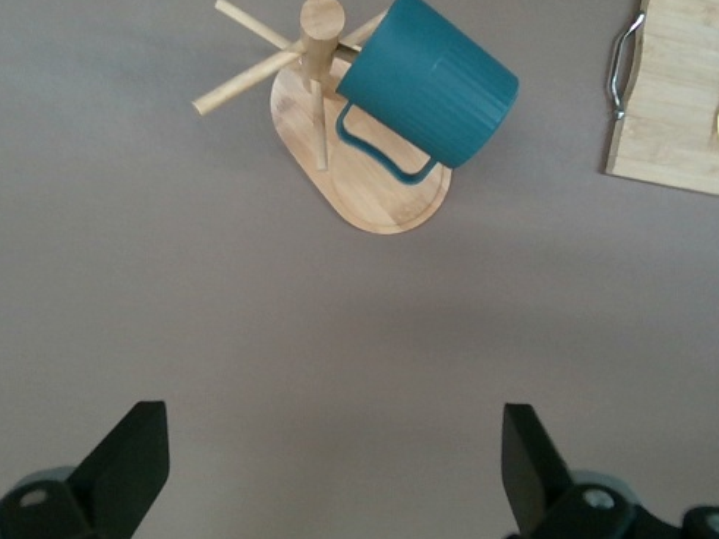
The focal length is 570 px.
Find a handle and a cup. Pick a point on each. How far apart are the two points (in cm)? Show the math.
Handle: at (640, 18), depth ≈ 60.9 cm
Cup: at (419, 76), depth ≈ 33.6 cm
Gap in the image plane ≈ 29.5 cm
Depth gap = 60.9 − 33.6 = 27.3 cm
Total distance = √(gap in the image plane² + depth gap²) = √(29.5² + 27.3²) = 40.2 cm
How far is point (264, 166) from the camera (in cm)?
59.3
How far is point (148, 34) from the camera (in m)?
0.564
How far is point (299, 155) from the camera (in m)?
0.586
